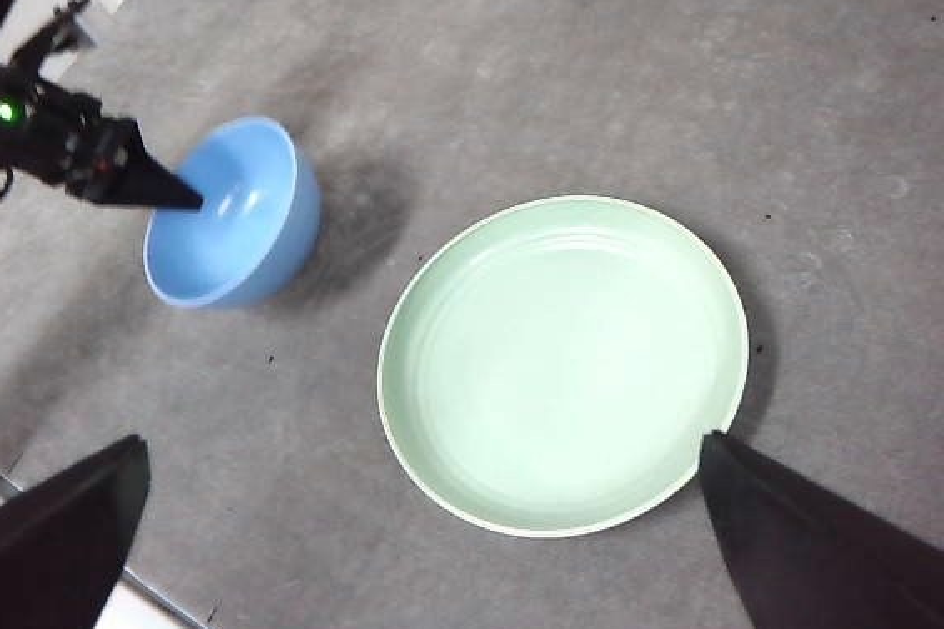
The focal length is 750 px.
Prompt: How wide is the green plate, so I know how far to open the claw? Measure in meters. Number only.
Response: 0.196

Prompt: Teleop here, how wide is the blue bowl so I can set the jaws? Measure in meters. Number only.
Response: 0.132

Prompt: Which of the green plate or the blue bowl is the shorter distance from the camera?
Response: green plate

